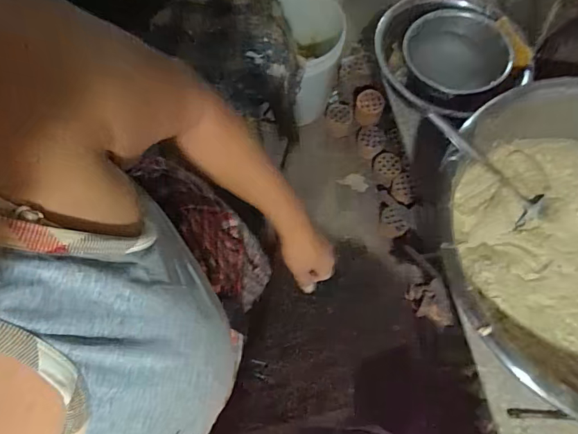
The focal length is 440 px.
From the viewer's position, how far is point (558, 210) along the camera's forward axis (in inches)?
32.94

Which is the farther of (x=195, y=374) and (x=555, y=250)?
(x=555, y=250)

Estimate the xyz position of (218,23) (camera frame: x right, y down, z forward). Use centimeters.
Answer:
(-16.7, -46.1, 104.6)

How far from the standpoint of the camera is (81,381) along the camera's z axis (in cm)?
22.3

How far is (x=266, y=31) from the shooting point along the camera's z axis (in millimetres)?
1028

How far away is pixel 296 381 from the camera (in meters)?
1.379

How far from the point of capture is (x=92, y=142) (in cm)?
22.3

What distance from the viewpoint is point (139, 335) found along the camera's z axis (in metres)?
0.243

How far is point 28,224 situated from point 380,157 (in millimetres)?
1488

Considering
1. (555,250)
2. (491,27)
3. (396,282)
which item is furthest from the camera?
(396,282)

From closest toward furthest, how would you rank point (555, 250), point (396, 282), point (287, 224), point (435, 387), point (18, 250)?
point (18, 250) < point (287, 224) < point (555, 250) < point (435, 387) < point (396, 282)

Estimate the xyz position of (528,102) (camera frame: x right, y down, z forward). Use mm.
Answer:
(448, -215, 822)

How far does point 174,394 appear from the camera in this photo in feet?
0.871

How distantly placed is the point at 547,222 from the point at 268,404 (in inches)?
36.94

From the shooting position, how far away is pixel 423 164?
151.2 centimetres

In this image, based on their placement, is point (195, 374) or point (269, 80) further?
point (269, 80)

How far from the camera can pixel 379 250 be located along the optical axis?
1.527 metres

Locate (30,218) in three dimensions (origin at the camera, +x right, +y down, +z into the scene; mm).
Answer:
(-112, 0, 190)

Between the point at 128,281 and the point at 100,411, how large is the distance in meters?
0.073

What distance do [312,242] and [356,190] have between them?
3.619 feet

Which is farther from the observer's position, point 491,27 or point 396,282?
point 396,282

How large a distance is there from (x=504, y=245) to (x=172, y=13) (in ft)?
2.949

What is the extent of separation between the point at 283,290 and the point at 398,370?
0.447m
